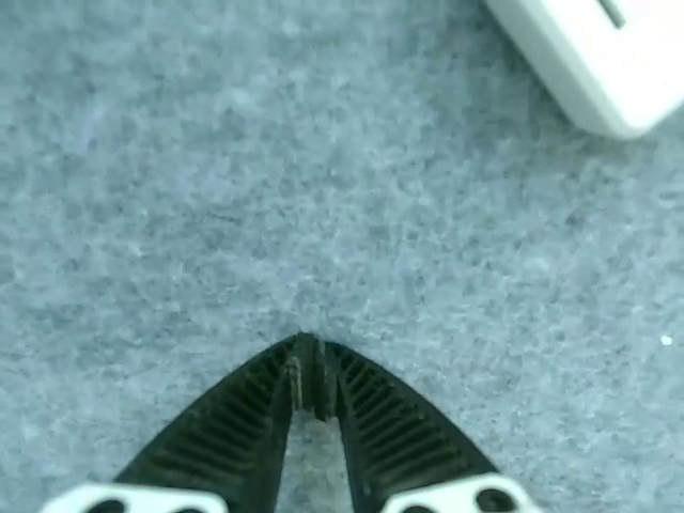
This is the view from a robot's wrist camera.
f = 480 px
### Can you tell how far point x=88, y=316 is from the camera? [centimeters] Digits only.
11.7

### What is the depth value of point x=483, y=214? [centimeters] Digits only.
11.0

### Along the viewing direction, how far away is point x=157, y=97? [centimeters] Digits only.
10.4

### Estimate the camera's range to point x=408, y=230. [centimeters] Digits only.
11.0

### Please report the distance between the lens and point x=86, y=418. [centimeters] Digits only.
12.4

